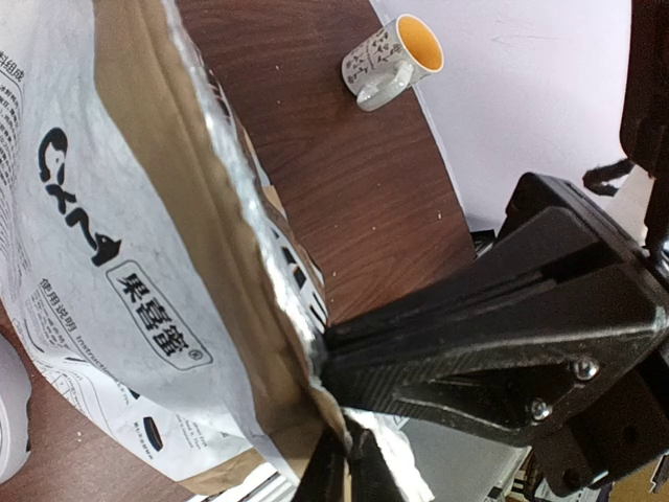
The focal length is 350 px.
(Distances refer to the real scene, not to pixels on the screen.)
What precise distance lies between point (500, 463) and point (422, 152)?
0.675 meters

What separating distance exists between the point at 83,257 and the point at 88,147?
3.3 centimetres

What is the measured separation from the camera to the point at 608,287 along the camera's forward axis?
0.070 m

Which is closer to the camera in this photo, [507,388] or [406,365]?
[406,365]

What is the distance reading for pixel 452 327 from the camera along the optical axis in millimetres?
72

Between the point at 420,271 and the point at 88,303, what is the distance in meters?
0.472

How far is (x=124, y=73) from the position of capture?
0.056 m

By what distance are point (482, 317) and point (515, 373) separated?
0.131 feet

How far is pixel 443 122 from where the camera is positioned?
59.1 cm

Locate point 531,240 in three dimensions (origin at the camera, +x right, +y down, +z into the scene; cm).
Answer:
(5.0, -0.6, 8.6)

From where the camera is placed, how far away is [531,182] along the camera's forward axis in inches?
4.43

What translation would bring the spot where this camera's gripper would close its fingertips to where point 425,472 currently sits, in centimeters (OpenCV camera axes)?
(13.5, 29.6, 41.1)

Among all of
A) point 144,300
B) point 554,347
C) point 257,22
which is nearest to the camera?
point 554,347

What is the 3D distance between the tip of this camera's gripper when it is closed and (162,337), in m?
0.063

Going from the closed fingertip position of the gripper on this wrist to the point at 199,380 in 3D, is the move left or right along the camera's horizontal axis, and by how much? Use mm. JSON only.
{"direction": "left", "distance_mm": 48}

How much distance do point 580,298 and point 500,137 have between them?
558 mm

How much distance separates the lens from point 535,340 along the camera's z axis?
0.220 ft

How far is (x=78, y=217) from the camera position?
0.074 meters

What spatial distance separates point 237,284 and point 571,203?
10.4cm

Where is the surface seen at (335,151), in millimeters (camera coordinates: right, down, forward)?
(-11, -141, 436)

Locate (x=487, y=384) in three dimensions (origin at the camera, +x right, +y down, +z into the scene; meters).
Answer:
(0.045, 0.038, 0.099)

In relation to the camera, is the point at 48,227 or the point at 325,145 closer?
the point at 48,227

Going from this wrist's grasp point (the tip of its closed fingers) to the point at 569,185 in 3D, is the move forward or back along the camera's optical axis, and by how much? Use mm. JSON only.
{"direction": "forward", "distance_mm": 23}

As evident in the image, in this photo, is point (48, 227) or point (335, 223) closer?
point (48, 227)

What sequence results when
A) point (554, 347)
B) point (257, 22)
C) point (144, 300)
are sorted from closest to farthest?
point (554, 347), point (144, 300), point (257, 22)

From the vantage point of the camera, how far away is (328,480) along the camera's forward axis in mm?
66

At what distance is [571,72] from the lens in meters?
0.403
